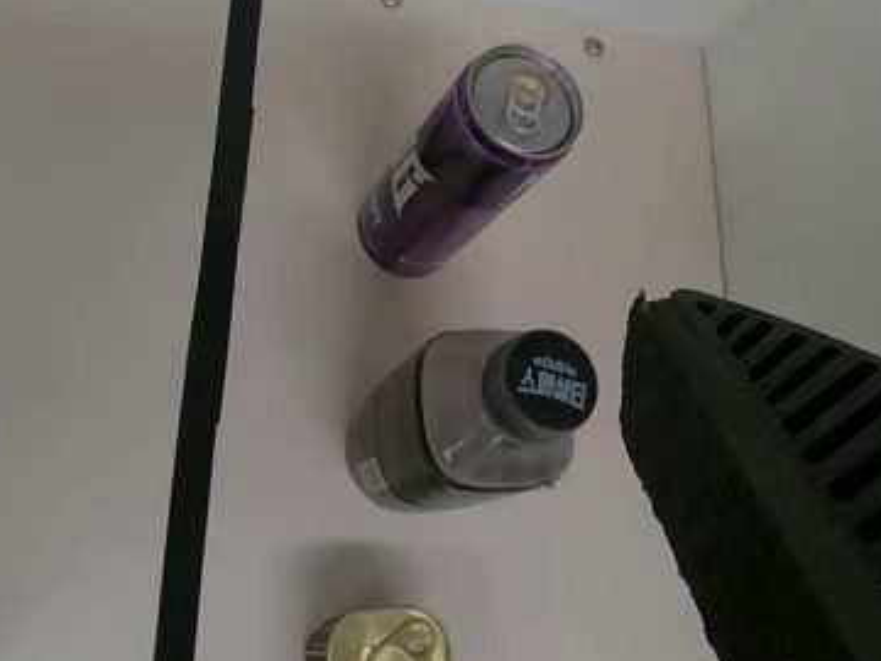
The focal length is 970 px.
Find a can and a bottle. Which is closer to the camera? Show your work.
Can: pixel (507, 121), depth ≈ 40.2 cm
Bottle: pixel (471, 422), depth ≈ 36.5 cm
Compare the depths: 36.5 < 40.2
Answer: bottle
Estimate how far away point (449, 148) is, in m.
0.417
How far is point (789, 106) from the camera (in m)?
0.567
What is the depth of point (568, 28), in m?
0.630
